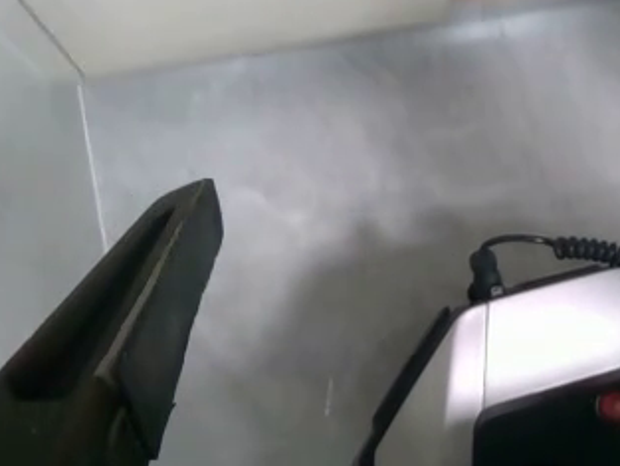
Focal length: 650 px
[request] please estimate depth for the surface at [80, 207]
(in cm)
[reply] 75.3 cm.
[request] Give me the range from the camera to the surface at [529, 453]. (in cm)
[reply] 53.8 cm.
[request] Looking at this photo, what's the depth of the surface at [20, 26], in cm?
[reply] 59.5 cm.
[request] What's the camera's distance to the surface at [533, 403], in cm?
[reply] 53.9 cm.
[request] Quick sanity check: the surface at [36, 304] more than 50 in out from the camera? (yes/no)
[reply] No.
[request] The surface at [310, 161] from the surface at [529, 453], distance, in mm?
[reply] 445 mm.
